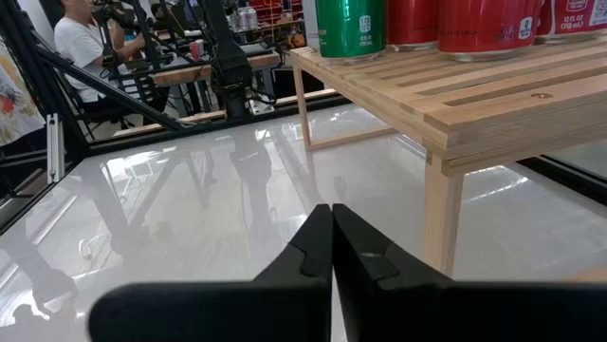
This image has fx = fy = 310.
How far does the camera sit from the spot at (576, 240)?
approx. 28.8 centimetres
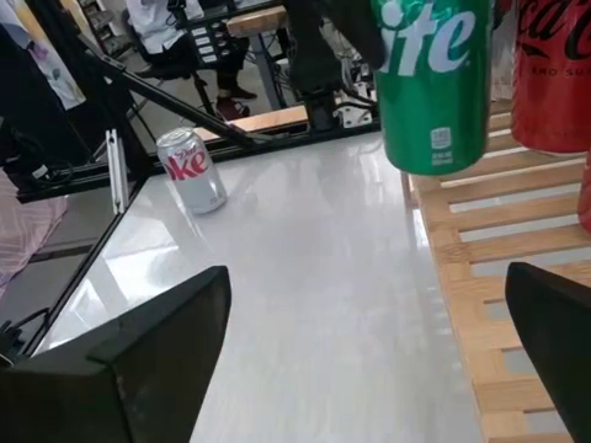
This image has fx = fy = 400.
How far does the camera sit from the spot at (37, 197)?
approx. 87.1 centimetres
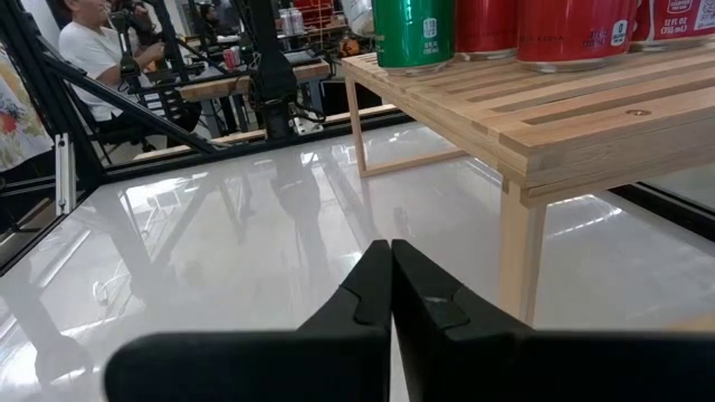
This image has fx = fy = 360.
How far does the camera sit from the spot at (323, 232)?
approx. 43.1 centimetres
